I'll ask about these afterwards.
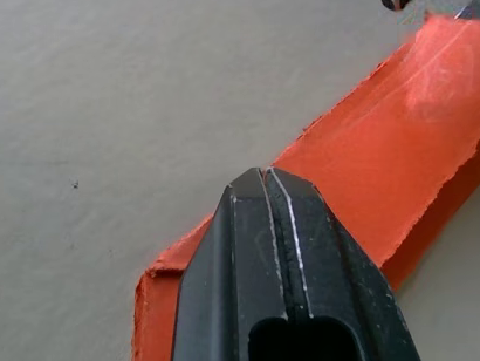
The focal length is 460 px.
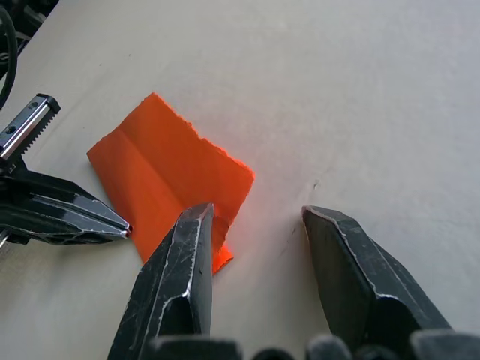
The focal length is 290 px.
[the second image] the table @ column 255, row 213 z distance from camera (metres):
0.116
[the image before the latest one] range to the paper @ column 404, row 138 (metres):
0.116
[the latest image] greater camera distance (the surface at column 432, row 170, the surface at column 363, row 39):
surface at column 363, row 39
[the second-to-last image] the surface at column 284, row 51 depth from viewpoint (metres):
0.127
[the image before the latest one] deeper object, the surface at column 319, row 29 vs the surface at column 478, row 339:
surface at column 319, row 29
